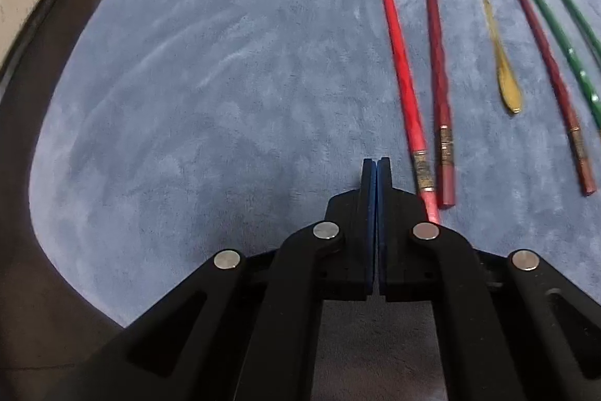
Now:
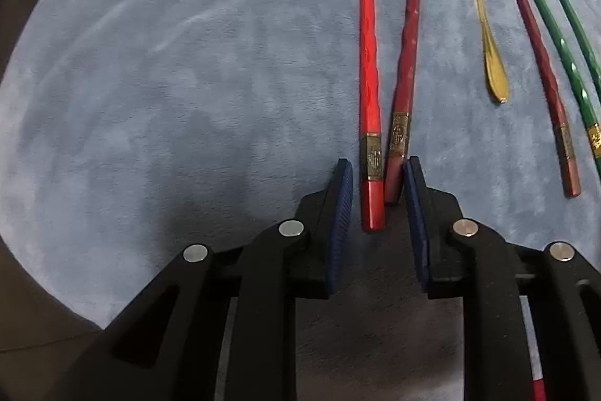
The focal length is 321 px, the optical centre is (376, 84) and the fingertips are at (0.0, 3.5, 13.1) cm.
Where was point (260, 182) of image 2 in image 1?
[303, 196]
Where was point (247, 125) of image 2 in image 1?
[289, 148]
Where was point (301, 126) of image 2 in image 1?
[337, 146]
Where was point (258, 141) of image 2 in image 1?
[300, 161]
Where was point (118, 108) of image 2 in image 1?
[167, 138]
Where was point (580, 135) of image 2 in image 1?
[594, 136]
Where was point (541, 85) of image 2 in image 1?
[553, 94]
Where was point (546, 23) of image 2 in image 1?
[554, 35]
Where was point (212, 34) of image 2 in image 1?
[250, 69]
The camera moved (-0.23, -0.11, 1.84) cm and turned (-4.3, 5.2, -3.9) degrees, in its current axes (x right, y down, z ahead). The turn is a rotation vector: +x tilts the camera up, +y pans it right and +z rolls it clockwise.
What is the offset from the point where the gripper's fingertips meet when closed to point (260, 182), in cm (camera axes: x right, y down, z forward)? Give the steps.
In image 1: (303, 196)
Lens distortion: large, but it mostly cancels out here
Without the rotation = (303, 196) rotated by (4.3, -5.2, 3.9) degrees = (267, 166)
Disparity in y = 166 - 182 = -16 px
Pixels from centre = 166 - 84 = 82 px
Depth = (focal length · move down - pixels from centre · move ahead) / disparity = (321 · (-0.11) - 82 · 1.84) / (-16) = (-35.31 - 150.88) / (-16) = -186.19 / (-16) = 11.6 cm
Right of the camera ≈ -4.5 cm
Down from the camera ≈ 3.8 cm
From the fingertips = (right, down, depth) - fingertips = (-4.5, 3.8, 11.6) - (0.0, 3.5, 13.1) = (-4.5, 0.3, -1.5) cm
Between the fingers? maybe
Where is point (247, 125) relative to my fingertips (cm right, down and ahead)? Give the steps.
In image 1: (289, 148)
Lens distortion: small
Without the rotation = (289, 148) rotated by (4.3, -5.2, 3.9) degrees = (255, 118)
Disparity in x = 255 - 247 = 8 px, too small to triangulate
Depth by eye ≈ 12.6 cm
Right of the camera ≈ -5.4 cm
Down from the camera ≈ 1.7 cm
From the fingertips = (right, down, depth) - fingertips = (-5.4, 1.7, 12.6) - (0.0, 3.5, 13.1) = (-5.4, -1.8, -0.5) cm
Between the fingers? no
